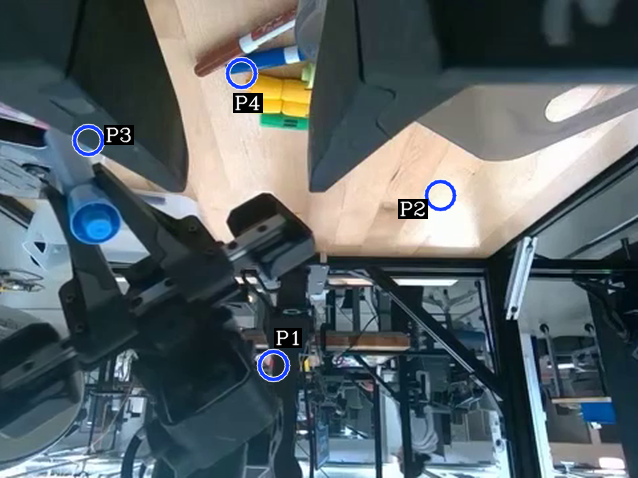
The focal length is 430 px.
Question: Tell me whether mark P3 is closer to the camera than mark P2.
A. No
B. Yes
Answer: B.

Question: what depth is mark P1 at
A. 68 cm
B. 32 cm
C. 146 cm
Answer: A.

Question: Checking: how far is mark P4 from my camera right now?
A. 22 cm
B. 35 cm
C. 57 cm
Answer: B.

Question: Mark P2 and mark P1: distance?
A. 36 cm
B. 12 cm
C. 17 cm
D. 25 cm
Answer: A.

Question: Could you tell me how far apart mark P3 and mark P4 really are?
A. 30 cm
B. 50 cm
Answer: A.

